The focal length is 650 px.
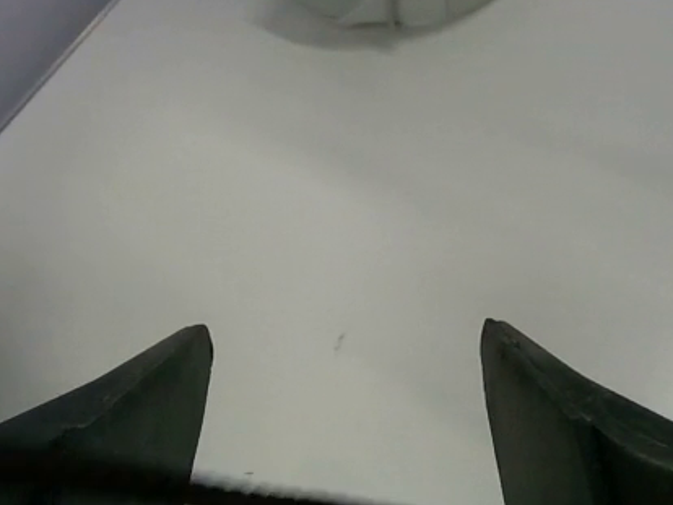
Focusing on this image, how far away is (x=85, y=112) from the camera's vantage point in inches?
22.57

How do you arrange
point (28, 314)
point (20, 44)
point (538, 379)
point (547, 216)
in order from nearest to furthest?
1. point (538, 379)
2. point (547, 216)
3. point (28, 314)
4. point (20, 44)

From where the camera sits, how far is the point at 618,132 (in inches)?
14.29

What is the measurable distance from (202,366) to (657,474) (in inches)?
4.02

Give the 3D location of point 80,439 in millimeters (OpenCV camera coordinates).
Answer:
(-34, 25, 86)

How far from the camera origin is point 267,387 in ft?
1.233

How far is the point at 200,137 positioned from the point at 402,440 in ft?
0.942

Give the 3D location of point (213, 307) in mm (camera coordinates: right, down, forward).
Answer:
(-79, 36, 418)

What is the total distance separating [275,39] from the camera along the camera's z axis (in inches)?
20.46

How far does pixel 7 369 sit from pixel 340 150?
284 millimetres

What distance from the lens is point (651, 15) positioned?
39.0cm

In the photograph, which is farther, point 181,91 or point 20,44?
point 20,44

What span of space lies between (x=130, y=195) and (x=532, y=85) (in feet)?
0.998

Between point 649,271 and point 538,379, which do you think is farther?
point 649,271

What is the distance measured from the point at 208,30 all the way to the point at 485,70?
26.0cm

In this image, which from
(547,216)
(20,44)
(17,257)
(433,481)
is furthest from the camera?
(20,44)

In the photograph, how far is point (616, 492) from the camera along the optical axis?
0.068m

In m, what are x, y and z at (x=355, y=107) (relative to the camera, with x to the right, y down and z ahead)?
(0.014, -0.101, 0.451)

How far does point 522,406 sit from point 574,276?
9.59 inches

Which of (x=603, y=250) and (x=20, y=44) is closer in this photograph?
(x=603, y=250)

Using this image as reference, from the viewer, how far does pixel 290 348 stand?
0.382 m

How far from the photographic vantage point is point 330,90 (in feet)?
1.539

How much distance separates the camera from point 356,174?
0.423 m
